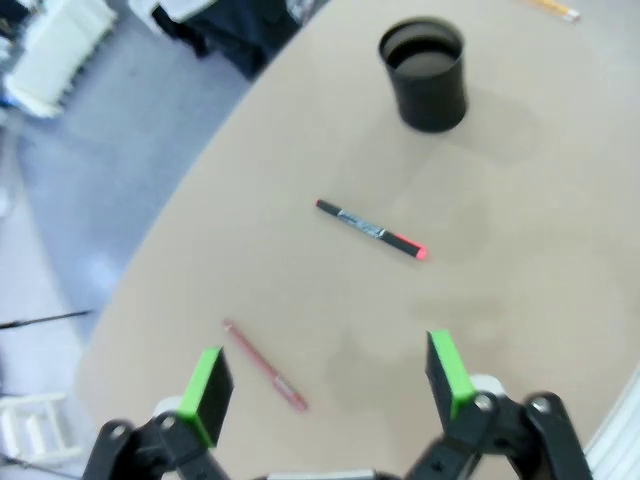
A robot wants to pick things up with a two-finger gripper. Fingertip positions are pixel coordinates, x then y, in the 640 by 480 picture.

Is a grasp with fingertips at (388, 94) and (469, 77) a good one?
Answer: Yes

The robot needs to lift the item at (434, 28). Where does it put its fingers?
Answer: [[388, 93], [467, 69]]

